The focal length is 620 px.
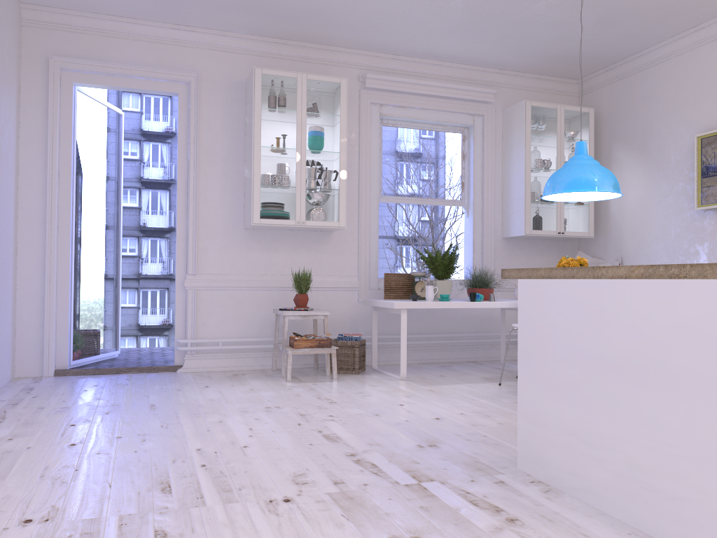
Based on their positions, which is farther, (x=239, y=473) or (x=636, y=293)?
(x=239, y=473)

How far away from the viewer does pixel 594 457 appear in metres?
2.18

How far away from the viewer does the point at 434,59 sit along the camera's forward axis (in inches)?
236

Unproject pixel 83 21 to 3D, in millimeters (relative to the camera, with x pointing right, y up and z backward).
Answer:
(-2237, 2015, -5054)

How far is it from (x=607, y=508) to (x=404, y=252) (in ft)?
24.9

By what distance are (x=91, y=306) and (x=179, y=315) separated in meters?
0.90

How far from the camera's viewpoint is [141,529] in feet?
6.38

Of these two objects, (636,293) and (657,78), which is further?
(657,78)

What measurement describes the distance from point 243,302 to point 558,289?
3.57 metres

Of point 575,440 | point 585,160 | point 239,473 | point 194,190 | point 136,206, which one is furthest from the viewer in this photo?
point 136,206

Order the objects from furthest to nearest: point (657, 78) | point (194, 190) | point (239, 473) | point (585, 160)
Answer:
point (657, 78) > point (194, 190) > point (585, 160) > point (239, 473)

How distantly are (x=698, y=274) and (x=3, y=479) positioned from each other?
2566 millimetres

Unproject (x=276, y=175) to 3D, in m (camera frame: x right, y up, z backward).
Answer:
(-0.68, 0.78, -5.17)

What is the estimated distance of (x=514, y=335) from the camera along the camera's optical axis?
20.7 ft

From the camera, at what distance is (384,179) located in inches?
239

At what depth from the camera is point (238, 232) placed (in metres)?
5.46

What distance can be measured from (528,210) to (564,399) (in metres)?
3.90

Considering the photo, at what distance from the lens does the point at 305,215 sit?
525 cm

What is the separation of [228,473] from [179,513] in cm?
44

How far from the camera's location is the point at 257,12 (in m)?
5.00

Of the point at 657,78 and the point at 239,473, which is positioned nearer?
the point at 239,473

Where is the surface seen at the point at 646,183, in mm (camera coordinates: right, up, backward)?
(2674, 796, -5762)

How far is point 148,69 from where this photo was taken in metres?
5.21
